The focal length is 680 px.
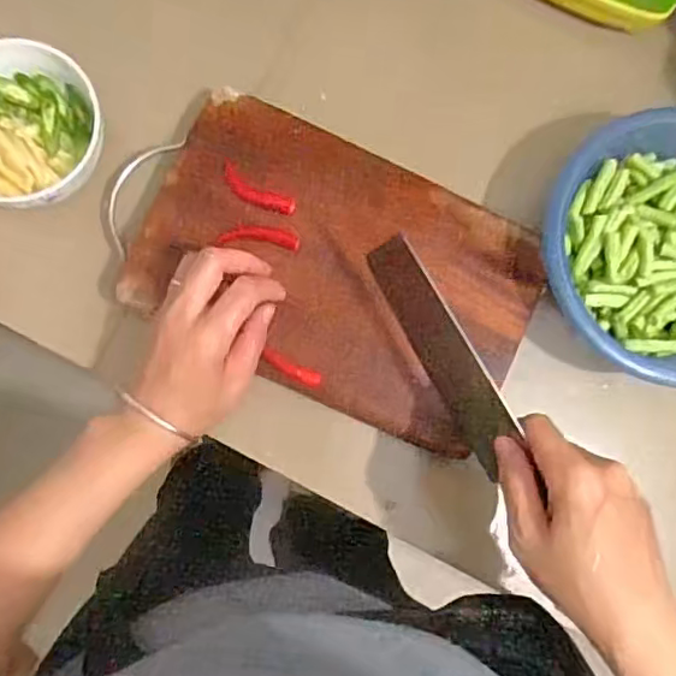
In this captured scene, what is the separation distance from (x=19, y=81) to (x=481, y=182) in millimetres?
347

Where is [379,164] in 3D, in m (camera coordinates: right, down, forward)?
(0.030, -0.126, 0.496)

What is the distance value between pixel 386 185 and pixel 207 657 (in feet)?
1.083

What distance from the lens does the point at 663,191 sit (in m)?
0.493

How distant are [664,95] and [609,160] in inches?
4.65

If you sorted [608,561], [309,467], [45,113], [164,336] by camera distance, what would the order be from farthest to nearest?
1. [309,467]
2. [45,113]
3. [164,336]
4. [608,561]

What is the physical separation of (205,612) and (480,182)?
1.210ft

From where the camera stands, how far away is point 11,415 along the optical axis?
1.212 m

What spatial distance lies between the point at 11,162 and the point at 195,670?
34.8cm

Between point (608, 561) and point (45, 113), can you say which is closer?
point (608, 561)

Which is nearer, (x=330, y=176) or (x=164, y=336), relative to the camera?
(x=164, y=336)

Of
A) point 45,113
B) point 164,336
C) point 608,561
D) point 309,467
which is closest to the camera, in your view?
point 608,561

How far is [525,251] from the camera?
49.7 cm

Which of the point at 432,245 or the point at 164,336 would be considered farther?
the point at 432,245

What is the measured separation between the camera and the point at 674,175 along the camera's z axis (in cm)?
49.5

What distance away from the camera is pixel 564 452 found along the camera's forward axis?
1.195ft

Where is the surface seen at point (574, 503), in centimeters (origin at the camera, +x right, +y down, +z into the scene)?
(12.2, 8.5, 35.2)

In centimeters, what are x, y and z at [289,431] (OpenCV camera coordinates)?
(-5.0, 9.6, 70.5)

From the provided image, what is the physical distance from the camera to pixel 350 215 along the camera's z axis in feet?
1.610

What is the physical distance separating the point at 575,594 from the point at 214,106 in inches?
15.10

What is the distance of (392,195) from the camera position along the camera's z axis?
49.7 centimetres

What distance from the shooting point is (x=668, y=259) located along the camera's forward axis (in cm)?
47.7

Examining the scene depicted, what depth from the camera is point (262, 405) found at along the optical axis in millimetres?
703
